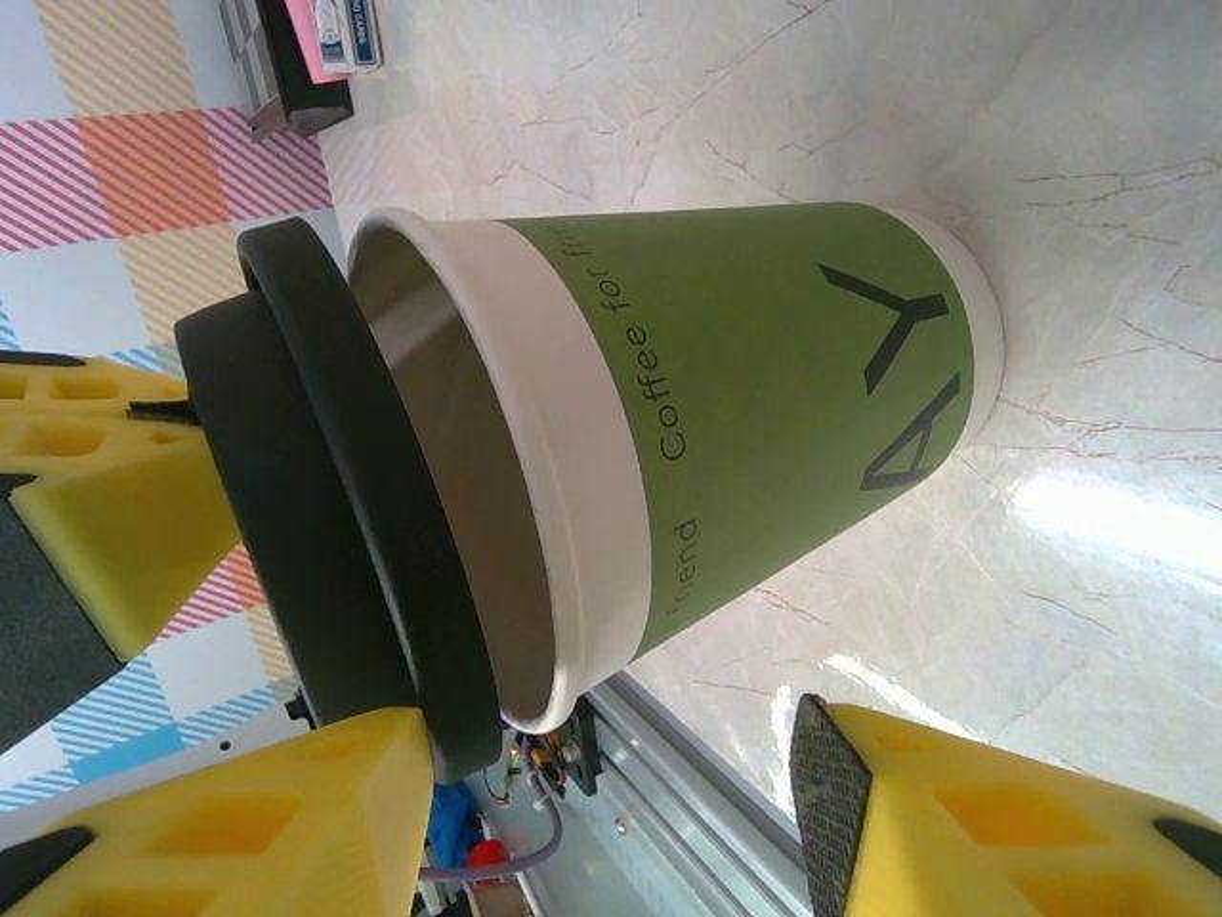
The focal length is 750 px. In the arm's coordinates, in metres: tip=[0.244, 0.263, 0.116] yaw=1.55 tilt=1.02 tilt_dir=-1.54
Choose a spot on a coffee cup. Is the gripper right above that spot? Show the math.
Coffee cup: pixel (764, 440)
Where the gripper would land: (1096, 494)
Gap right in the picture ≈ -0.016 m
Gap up in the picture ≈ 0.026 m
Picture right, in the arm's axes = (cos(yaw), sin(yaw)) = (cos(1.55), sin(1.55)) = (0.021, 1.000)
Picture up, in the arm's axes = (-sin(yaw), cos(yaw)) = (-1.000, 0.021)
Move = gap right × picture right + gap up × picture up = -0.016 × (0.021, 1.000) + 0.026 × (-1.000, 0.021) = (-0.026, -0.015) m
Target = tip + move = (0.244, 0.263) + (-0.026, -0.015) = (0.218, 0.248) m
Length of the move = √((-0.026)² + (-0.015)²) = 0.030 m
Lined up (within 0.02 m)? 0.030 ≥ 0.02, so no
